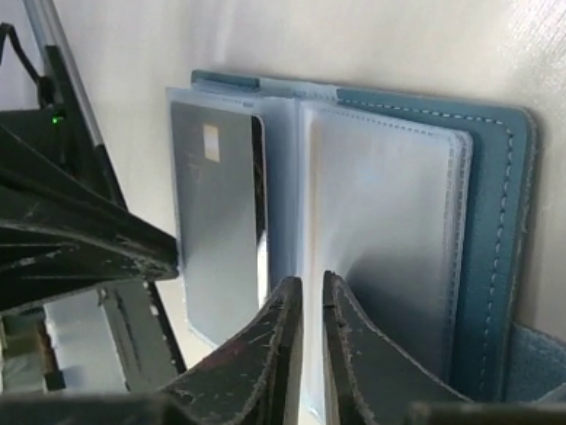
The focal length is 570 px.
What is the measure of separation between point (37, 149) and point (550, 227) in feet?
1.404

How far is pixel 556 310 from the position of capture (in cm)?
9.8

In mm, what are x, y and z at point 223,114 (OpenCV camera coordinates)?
(-18, -30, 175)

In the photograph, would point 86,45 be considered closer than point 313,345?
No

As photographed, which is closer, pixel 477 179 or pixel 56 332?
pixel 477 179

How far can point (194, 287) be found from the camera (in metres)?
0.220

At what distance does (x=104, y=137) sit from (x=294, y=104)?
28.5 cm

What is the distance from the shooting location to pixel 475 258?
10.9 cm

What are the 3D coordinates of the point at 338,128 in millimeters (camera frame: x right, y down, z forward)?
(14, -20, 139)

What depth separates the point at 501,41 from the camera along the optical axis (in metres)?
0.101

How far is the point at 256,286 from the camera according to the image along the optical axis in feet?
0.584

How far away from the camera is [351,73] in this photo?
0.465 feet

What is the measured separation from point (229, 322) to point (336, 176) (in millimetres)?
80

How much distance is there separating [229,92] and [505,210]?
4.22 inches

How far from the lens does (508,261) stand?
4.02 inches

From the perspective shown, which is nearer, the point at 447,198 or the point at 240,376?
the point at 240,376

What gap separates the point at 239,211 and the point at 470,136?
0.291 ft

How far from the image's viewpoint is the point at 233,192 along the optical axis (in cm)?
17.8

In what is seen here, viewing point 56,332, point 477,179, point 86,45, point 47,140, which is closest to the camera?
point 477,179

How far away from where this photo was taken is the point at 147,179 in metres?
0.323

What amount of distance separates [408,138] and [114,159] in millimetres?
304

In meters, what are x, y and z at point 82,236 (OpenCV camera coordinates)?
(-0.068, 0.008, 0.200)

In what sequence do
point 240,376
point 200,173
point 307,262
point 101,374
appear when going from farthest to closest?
point 101,374
point 200,173
point 307,262
point 240,376
